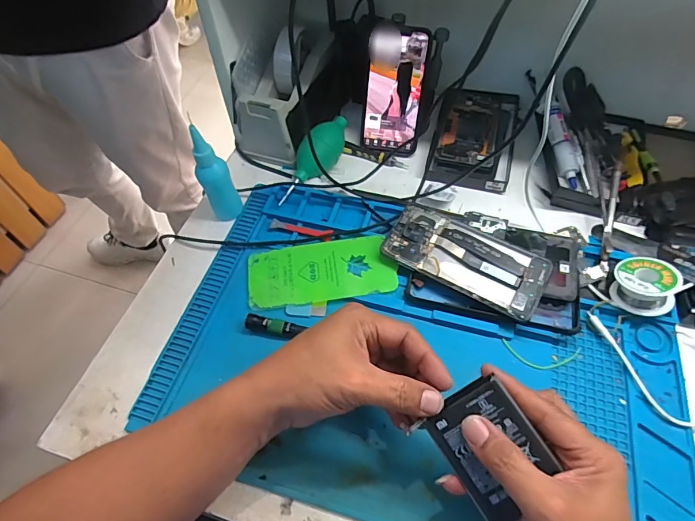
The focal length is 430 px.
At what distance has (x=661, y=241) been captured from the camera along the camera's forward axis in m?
0.49

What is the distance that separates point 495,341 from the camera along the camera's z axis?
420 millimetres

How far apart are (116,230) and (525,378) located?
118.4cm

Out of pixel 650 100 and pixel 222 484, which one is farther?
pixel 650 100

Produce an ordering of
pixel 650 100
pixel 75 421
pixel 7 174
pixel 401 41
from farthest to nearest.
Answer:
pixel 7 174 > pixel 650 100 > pixel 401 41 > pixel 75 421

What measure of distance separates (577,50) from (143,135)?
66.1cm

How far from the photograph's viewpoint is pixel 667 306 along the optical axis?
415mm

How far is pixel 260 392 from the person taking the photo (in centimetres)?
29.9

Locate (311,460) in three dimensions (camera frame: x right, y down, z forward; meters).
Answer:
(-0.030, 0.169, 0.360)

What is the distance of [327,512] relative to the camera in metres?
0.34

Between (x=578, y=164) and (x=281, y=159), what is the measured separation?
363 mm

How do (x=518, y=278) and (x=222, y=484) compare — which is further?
(x=518, y=278)

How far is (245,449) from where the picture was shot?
1.019 feet

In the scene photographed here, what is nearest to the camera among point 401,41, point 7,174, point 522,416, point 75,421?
point 522,416

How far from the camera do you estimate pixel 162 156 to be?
2.598 feet

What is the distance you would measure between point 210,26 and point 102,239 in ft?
3.72

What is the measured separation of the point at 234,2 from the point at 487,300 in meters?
0.42

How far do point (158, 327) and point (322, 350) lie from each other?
21.9cm

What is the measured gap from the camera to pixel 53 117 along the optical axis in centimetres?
72.1

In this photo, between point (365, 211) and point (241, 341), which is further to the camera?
point (365, 211)

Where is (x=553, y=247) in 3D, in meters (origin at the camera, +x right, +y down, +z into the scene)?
(0.218, -0.014, 0.451)

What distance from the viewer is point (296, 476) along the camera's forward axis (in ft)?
1.17

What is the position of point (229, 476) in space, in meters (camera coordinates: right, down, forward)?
(-0.087, 0.159, 0.314)
